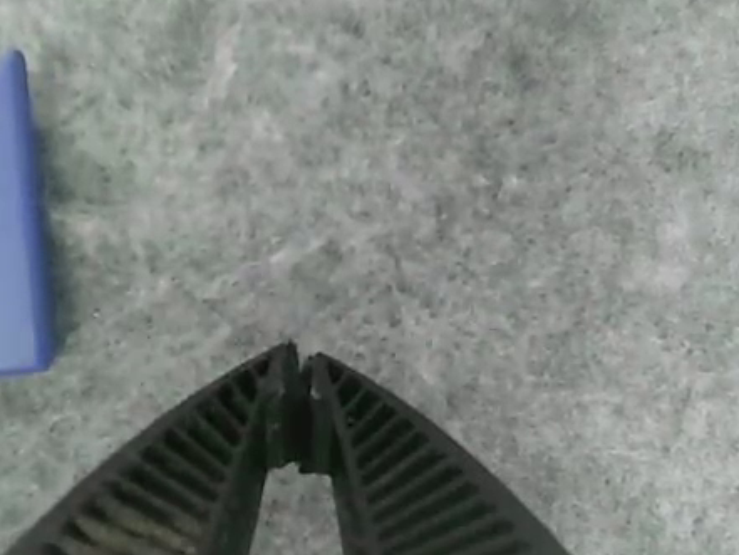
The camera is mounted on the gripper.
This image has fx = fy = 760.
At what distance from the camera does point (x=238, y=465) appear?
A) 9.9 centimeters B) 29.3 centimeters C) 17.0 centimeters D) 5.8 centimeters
A

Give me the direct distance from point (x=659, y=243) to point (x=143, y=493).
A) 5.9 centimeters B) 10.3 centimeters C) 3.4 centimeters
B

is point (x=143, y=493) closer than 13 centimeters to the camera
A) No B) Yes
B

